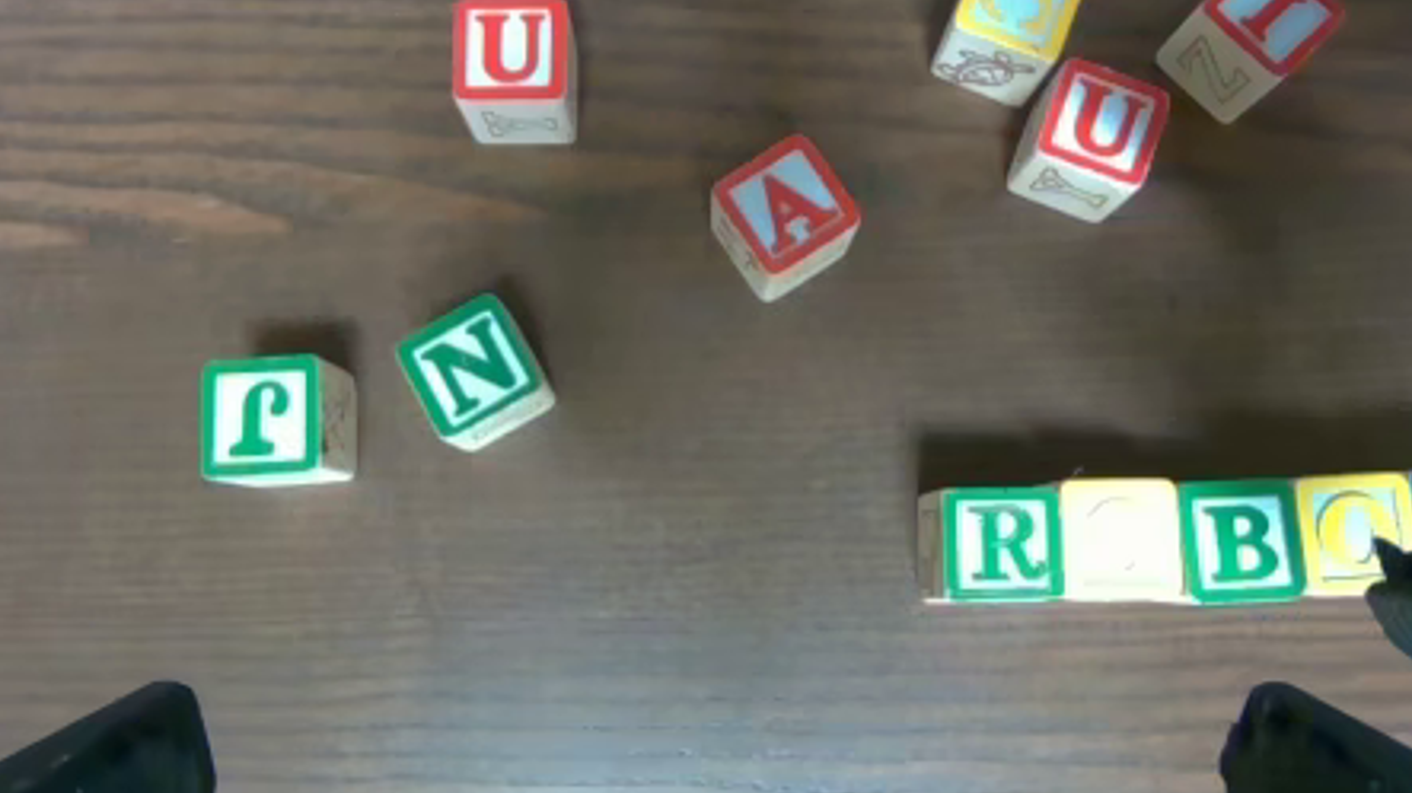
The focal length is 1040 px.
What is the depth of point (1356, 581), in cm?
25.8
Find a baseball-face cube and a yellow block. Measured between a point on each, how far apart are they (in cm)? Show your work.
Baseball-face cube: at (514, 30), depth ~ 27.8 cm
Yellow block: at (1356, 507), depth ~ 26.0 cm
Offset in the image plane ~ 25.0 cm
Depth offset = 27.8 - 26.0 = 1.8 cm
Distance = sqrt(offset in the image plane**2 + depth offset**2) = sqrt(25.0**2 + 1.8**2) = 25.1 cm
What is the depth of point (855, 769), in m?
0.277
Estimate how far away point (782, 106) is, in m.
0.308
